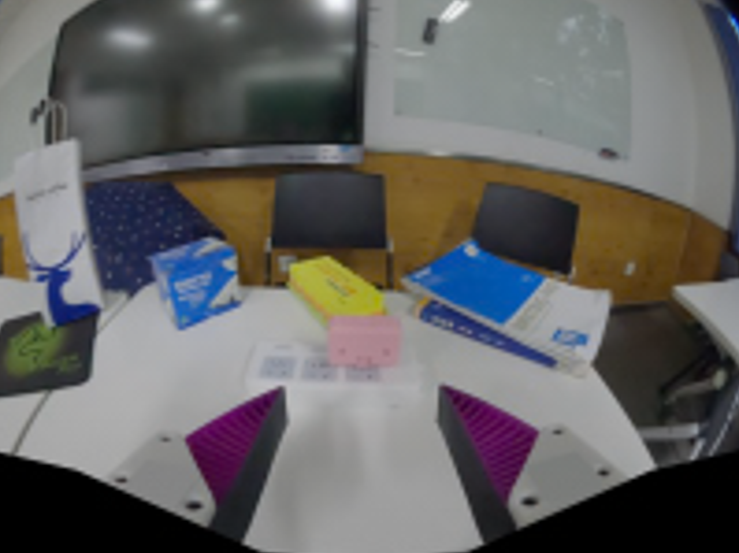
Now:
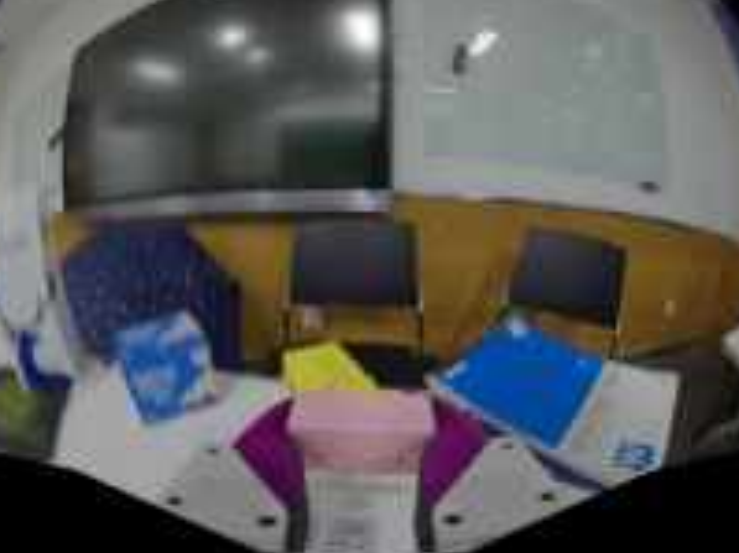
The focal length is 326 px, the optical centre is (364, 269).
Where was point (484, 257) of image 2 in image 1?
[447, 208]
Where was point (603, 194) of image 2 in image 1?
[561, 156]
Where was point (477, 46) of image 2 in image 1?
[448, 14]
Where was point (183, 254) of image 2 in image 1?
[172, 207]
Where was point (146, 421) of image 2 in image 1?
[180, 325]
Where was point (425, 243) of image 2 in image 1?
[392, 193]
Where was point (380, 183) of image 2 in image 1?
[353, 139]
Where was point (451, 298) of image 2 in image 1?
[416, 245]
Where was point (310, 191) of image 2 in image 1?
[288, 146]
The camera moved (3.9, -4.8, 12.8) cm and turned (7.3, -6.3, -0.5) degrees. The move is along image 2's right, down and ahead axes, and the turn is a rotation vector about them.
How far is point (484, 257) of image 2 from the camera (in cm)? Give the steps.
In image 1: (447, 208)
Lens distortion: small
Corrected for the turn = (447, 208) rotated by (-7.3, 6.3, 0.5) degrees = (485, 250)
Shift in y = 250 - 257 = -7 px, too small to triangulate
Depth by eye ~ 135.1 cm
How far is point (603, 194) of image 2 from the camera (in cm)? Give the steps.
In image 1: (561, 156)
Lens distortion: too large to triangulate
Depth by eye ~ 123.5 cm
